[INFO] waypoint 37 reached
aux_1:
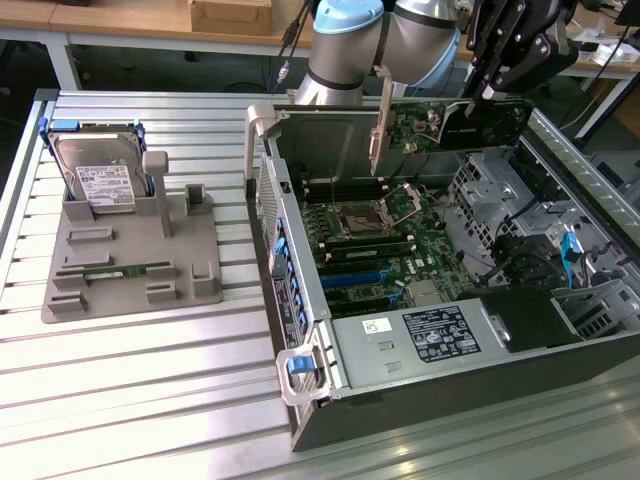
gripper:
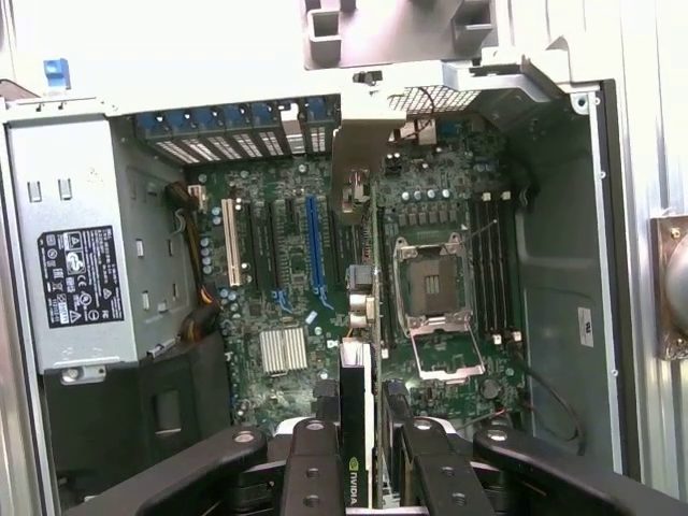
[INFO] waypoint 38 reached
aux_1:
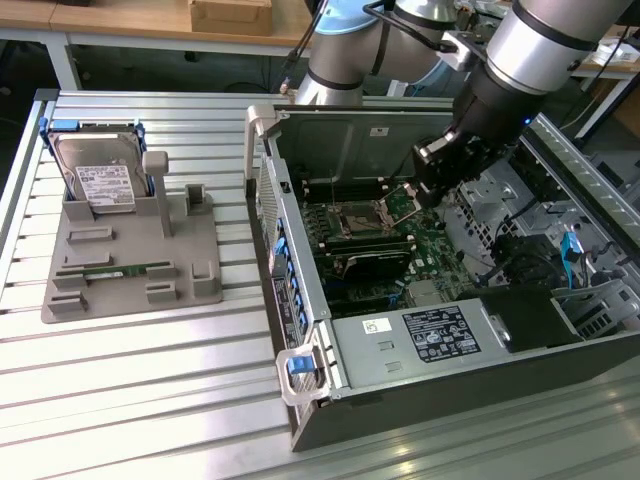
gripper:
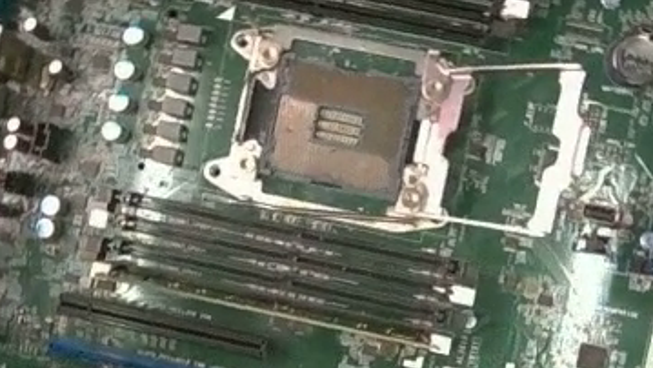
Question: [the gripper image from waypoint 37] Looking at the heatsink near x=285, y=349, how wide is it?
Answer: roughly 44mm

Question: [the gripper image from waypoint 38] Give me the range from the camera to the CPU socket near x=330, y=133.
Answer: About 299mm.

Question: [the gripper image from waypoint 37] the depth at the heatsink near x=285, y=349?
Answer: Its depth is about 426mm.

